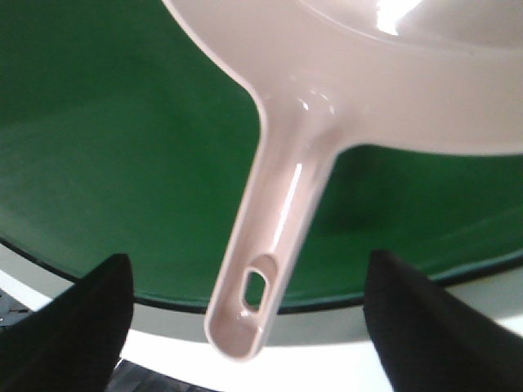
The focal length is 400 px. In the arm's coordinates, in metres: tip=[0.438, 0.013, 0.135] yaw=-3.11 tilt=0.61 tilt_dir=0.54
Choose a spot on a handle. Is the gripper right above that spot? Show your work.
Handle: pixel (274, 220)
Going straight down, the gripper lands at: (310, 197)
Gap right in the image: about -0.012 m
Gap up in the image: about -0.016 m
Image right, in the arm's axes = (cos(yaw), sin(yaw)) = (cos(-3.11), sin(-3.11)) = (-1.000, -0.032)
Image up, in the arm's axes = (-sin(yaw), cos(yaw)) = (0.032, -1.000)
Move = gap right * image right + gap up * image up = -0.012 * (-1.000, -0.032) + (-0.016) * (0.032, -1.000) = (0.011, 0.016) m
Goal = tip + move = (0.438, 0.013) + (0.011, 0.016) = (0.449, 0.029) m
Distance to move = sqrt(0.011^2 + 0.016^2) = 0.019 m
Lined up (within 0.02 m)? 0.019 < 0.02, so yes
